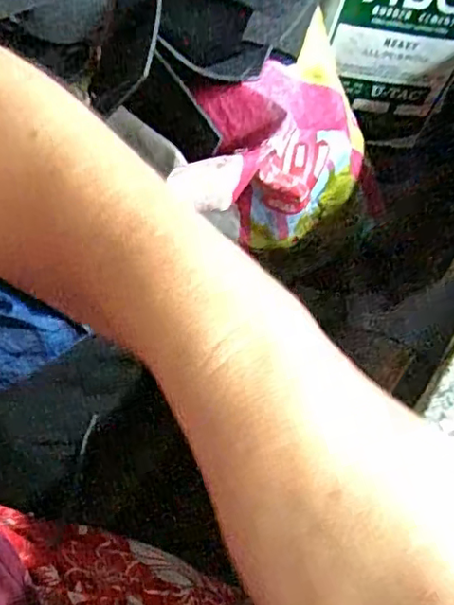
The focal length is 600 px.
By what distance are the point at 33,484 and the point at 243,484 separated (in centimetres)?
38.2

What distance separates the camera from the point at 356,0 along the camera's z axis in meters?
0.584

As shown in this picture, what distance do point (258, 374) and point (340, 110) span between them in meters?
0.415

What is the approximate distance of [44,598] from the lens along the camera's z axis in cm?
36.0

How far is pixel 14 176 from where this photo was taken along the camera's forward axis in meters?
0.203

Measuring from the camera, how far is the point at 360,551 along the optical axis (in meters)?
0.119

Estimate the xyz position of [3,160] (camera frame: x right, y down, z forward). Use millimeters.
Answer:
(-75, -46, 203)

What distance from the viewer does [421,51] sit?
2.058 ft

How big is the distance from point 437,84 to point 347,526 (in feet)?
2.058

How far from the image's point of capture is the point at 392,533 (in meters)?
0.119

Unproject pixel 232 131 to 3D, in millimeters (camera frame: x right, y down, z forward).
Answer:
(2, -124, 467)

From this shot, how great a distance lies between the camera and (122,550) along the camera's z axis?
45.4 centimetres

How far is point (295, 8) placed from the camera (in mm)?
488

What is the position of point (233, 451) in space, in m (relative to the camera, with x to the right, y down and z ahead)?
(0.001, 0.034, 0.135)

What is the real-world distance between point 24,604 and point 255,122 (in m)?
0.363

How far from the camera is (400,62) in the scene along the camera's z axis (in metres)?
0.638

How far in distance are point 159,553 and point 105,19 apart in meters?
0.416

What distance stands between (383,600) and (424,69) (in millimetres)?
621
